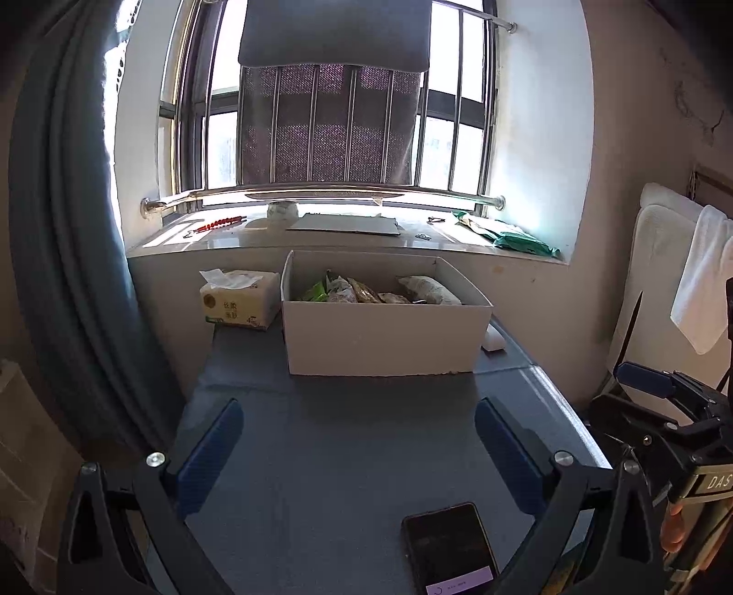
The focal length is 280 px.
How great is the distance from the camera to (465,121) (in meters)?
0.851

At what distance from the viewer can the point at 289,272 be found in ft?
1.579

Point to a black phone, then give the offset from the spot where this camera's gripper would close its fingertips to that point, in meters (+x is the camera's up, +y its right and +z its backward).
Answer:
[449,549], offset (-0.176, 0.080, -0.050)

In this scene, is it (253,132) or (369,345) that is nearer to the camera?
(369,345)

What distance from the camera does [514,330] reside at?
2.387 ft

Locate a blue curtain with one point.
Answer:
(69,229)

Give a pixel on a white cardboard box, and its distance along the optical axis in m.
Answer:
(385, 337), 0.368 m

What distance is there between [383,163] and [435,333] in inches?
29.27

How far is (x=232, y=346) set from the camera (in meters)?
0.434

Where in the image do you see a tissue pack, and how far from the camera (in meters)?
(238, 302), 0.453 meters

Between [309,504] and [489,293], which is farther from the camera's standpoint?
[489,293]

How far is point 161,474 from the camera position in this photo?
0.187 ft

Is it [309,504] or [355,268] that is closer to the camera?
[309,504]

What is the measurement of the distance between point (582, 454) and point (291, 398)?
1.369 feet

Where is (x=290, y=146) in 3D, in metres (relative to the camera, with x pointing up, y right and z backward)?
(0.578, -0.240, -0.803)

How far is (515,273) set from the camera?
2.079 feet

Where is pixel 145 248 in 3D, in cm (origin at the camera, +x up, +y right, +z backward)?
(17.1, -53.7, -53.4)

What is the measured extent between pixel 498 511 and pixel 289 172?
3.357 feet

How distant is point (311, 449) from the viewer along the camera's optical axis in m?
0.289

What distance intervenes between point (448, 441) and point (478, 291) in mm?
224

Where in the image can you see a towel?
(701, 284)

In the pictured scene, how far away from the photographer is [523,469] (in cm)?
6.9
